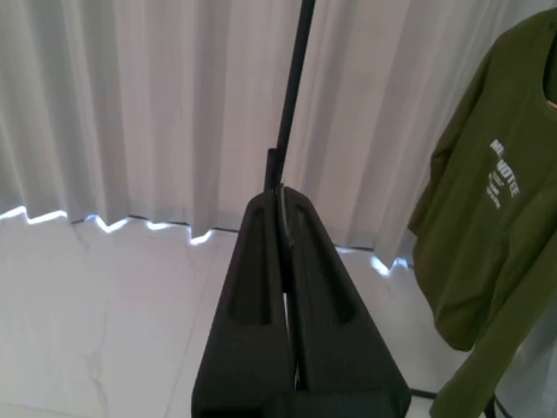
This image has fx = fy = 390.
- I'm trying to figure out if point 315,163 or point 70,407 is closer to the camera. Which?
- point 70,407
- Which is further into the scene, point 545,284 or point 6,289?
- point 6,289
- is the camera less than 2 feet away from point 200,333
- nope
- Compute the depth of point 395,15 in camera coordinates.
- about 4 feet
